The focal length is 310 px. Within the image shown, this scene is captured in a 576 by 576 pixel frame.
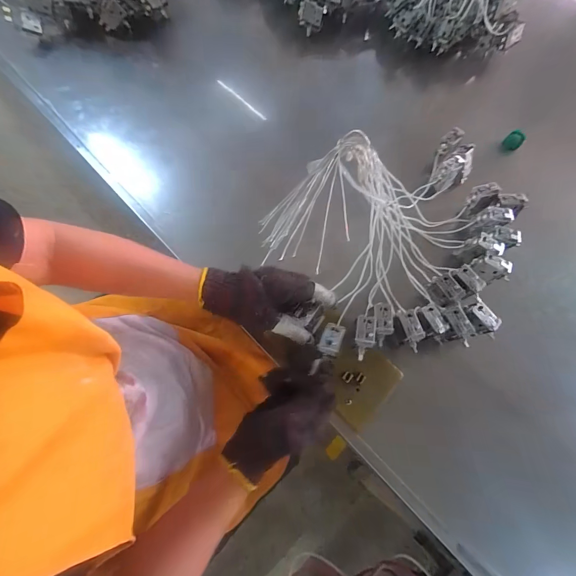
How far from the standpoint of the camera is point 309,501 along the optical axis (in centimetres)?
107.6

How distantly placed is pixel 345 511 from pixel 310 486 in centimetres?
15.6

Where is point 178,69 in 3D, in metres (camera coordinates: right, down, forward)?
(-0.336, -0.673, 0.960)

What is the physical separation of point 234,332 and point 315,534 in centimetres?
81.8

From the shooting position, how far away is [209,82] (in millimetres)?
959

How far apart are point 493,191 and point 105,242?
55.2 centimetres

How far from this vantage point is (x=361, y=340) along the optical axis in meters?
0.380

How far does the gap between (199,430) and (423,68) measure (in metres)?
0.867

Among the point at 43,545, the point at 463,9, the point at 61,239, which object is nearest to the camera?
the point at 43,545

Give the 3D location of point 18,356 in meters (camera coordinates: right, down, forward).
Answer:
(-0.175, 0.045, 0.203)

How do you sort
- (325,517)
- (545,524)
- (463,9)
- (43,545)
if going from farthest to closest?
(325,517) → (463,9) → (545,524) → (43,545)

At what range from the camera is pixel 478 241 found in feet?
1.490

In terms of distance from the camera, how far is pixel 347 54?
0.737 m

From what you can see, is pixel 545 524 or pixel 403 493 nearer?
pixel 403 493

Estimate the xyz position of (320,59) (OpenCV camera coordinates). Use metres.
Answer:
(0.078, -0.556, 0.759)

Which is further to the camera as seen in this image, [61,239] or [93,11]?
[93,11]

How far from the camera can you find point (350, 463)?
111.4 centimetres

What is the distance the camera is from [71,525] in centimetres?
19.9

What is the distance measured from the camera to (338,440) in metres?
1.156

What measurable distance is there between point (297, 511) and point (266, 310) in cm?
102.5

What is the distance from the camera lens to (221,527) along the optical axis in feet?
1.017

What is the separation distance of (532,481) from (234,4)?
3.900 ft
